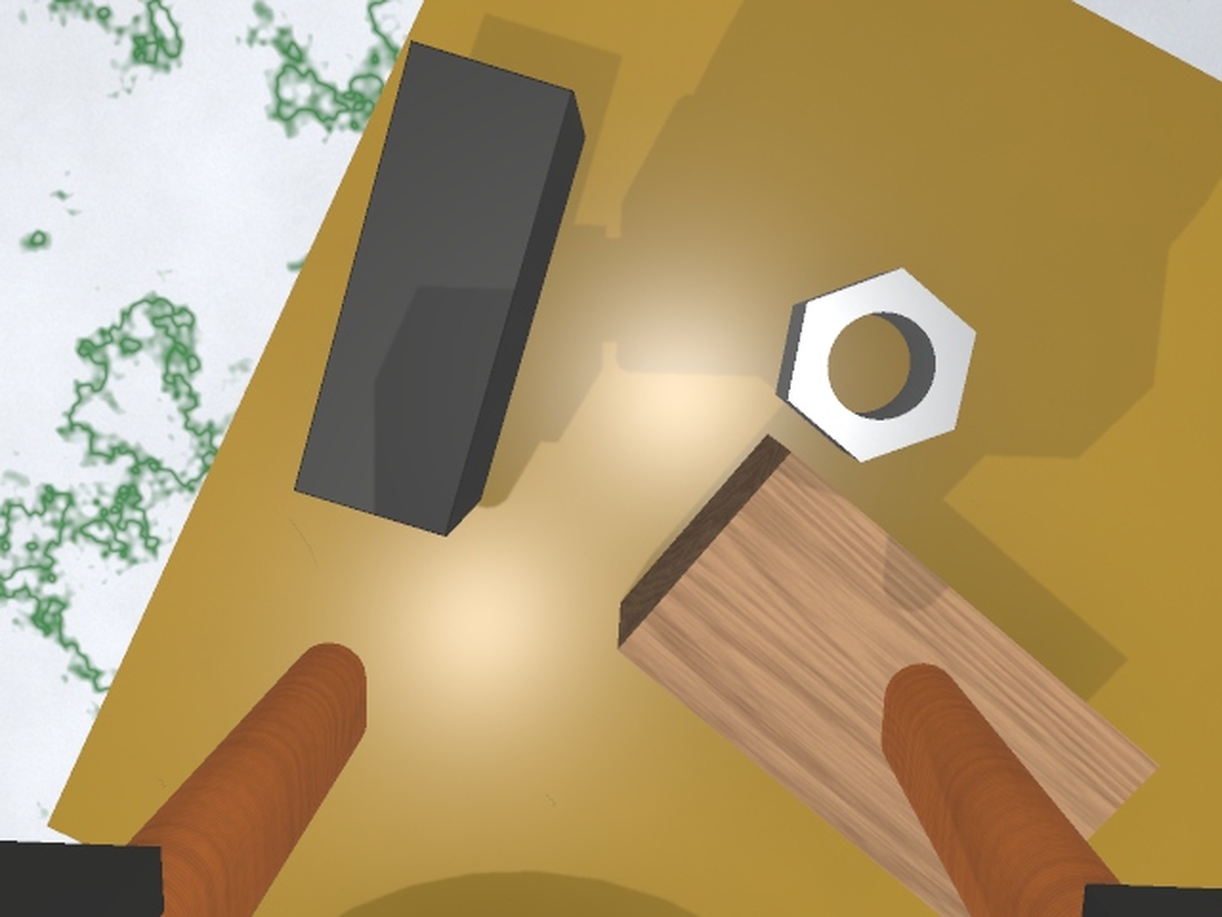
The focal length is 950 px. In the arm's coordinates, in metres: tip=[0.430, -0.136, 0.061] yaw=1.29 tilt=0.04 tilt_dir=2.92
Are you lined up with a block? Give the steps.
Block: pixel (820, 652)
Where the gripper would land: (627, 581)
Offset right in the picture ≈ 0.035 m
Offset up in the picture ≈ -0.003 m
Picture right, in the arm's axes = (cos(yaw), sin(yaw)) = (cos(1.29), sin(1.29)) = (0.277, 0.961)
Picture up, in the arm's axes = (-sin(yaw), cos(yaw)) = (-0.961, 0.277)
Move = offset right × picture right + offset up × picture up = 0.035 × (0.277, 0.961) + (-0.003) × (-0.961, 0.277) = (0.013, 0.033) m
New position = tip + move = (0.430, -0.136) + (0.013, 0.033) = (0.443, -0.103) m
Distance to move = √(0.013² + 0.033²) = 0.035 m
Lined up (within 0.02 m)? 0.035 ≥ 0.02, so no
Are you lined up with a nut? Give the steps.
Nut: pixel (923, 386)
Where the gripper would land: (627, 581)
Offset right in the picture ≈ 0.056 m
Offset up in the picture ≈ 0.044 m
Picture right, in the arm's axes = (cos(yaw), sin(yaw)) = (cos(1.29), sin(1.29)) = (0.277, 0.961)
Picture up, in the arm's axes = (-sin(yaw), cos(yaw)) = (-0.961, 0.277)
Move = offset right × picture right + offset up × picture up = 0.056 × (0.277, 0.961) + 0.044 × (-0.961, 0.277) = (-0.027, 0.066) m
New position = tip + move = (0.430, -0.136) + (-0.027, 0.066) = (0.403, -0.070) m
Distance to move = √((-0.027)² + 0.066²) = 0.071 m
Lined up (within 0.02 m)? 0.071 ≥ 0.02, so no
